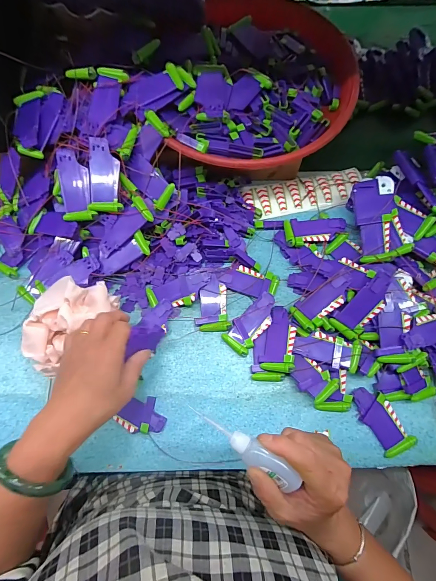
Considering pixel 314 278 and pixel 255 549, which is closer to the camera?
pixel 255 549

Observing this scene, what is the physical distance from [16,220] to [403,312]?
56.1cm

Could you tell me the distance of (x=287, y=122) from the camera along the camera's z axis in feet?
1.433

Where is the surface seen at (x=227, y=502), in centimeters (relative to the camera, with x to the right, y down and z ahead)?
(1.2, 25.3, 33.1)

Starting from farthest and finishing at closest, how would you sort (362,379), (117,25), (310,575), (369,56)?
(369,56) → (117,25) → (362,379) → (310,575)

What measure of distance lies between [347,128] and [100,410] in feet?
1.883

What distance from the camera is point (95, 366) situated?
0.298m

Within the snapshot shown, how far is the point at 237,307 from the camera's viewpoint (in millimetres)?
434

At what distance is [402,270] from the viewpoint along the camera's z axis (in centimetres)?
41.4

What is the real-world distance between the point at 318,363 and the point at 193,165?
327 mm

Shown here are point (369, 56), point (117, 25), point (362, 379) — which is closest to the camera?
point (362, 379)

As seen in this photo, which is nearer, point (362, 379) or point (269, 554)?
point (269, 554)

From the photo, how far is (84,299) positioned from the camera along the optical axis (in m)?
0.386

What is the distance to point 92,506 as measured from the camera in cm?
36.5

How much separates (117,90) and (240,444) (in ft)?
1.486

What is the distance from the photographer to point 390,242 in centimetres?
42.9

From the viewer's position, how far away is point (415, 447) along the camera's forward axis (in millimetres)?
358

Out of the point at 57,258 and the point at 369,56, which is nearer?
the point at 57,258

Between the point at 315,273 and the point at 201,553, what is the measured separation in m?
0.344

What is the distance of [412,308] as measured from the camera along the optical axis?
393 mm

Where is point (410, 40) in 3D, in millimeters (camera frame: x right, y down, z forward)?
(331, -423, 569)

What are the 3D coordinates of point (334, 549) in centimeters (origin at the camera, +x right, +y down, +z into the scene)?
(11.6, 25.7, 26.8)

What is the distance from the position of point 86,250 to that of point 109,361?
0.669 ft
